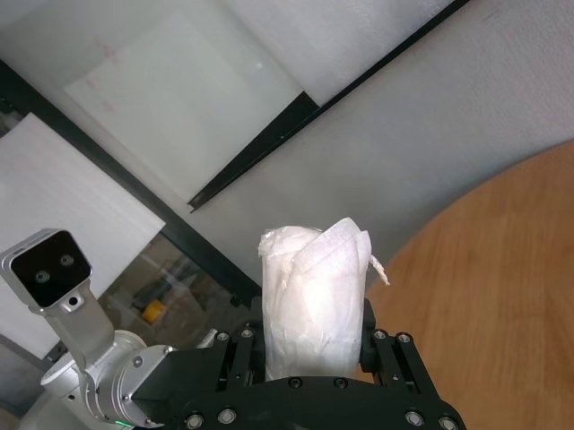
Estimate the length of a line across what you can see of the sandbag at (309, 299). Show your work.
Real span ≈ 4.3 cm
Endpoints: (262, 302), (364, 296)
Span in pixels = √((364 − 262)² + (302 − 296)²) = 102 px
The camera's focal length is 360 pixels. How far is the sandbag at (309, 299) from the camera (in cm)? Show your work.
Depth = focal length × real span / span in pixels = 360 × 4.3 / 102 = 15.2 cm
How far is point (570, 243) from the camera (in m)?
0.368
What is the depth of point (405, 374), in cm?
12.5
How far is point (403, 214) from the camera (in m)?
0.839
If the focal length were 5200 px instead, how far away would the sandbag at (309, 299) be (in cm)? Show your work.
Depth = focal length × real span / span in pixels = 5200 × 4.3 / 102 = 219.2 cm
